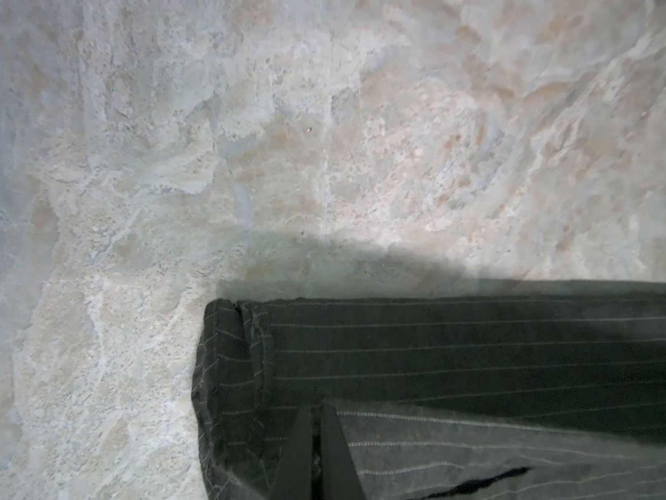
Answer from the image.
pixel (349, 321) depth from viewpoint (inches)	6.6
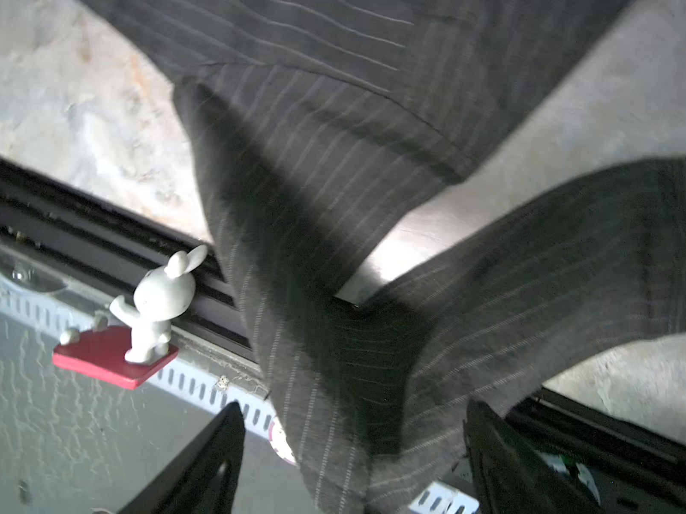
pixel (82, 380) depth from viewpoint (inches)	11.9
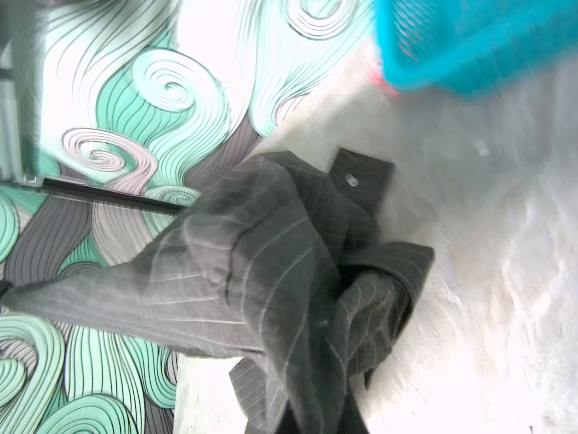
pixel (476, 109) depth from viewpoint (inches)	8.9
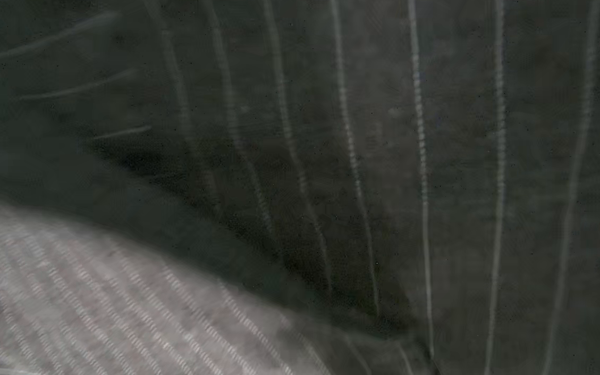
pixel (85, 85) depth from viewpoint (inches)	3.3
